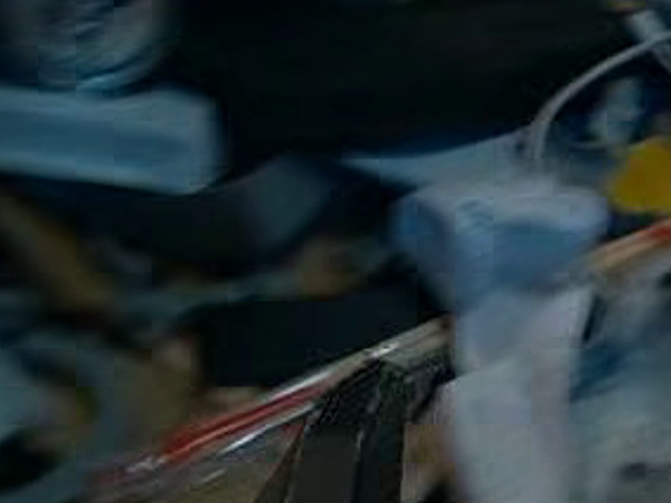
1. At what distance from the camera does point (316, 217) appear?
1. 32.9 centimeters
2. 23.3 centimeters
1
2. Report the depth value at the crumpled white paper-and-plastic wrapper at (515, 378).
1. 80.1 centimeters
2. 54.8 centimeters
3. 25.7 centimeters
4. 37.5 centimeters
3
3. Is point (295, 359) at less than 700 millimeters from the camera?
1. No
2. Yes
2
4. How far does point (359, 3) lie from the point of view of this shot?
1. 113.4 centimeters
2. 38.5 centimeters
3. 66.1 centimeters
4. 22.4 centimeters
2
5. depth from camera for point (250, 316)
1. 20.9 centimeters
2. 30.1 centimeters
2
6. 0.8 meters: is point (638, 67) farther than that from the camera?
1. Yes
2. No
2
